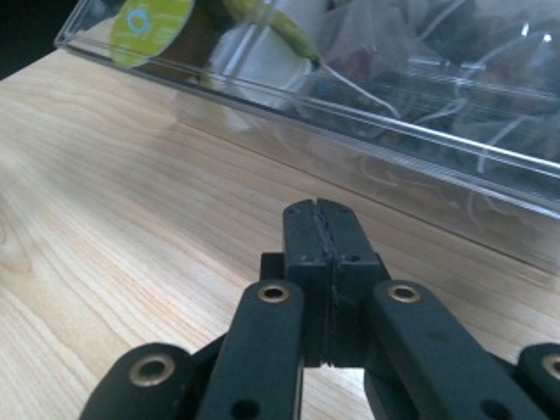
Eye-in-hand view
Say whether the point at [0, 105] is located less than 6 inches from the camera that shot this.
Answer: No.
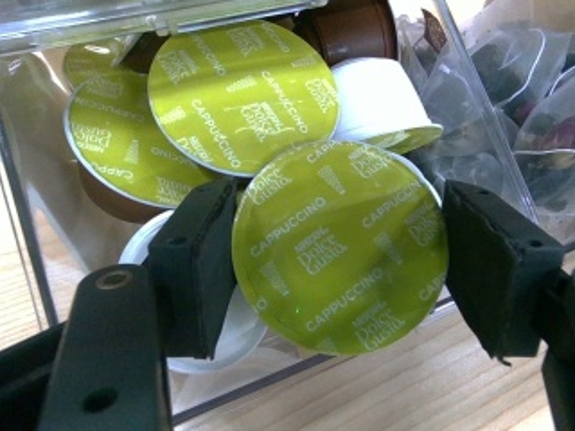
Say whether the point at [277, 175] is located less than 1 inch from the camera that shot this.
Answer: No.
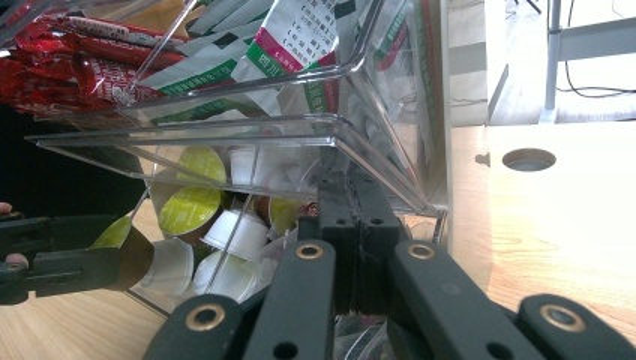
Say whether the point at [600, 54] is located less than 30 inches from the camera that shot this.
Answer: No.
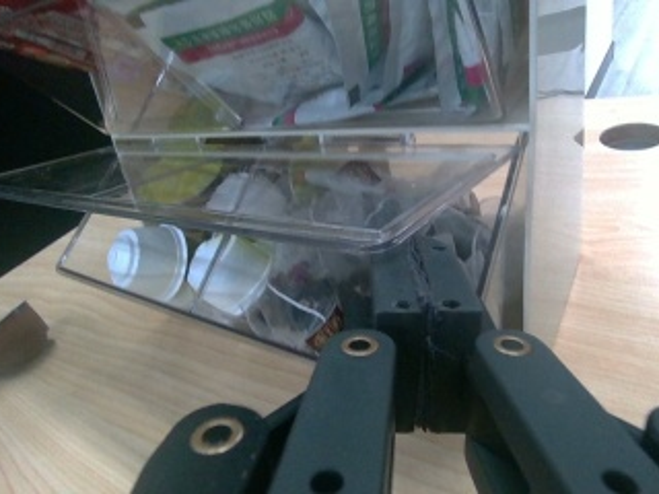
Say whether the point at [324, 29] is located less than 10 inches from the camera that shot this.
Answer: Yes.
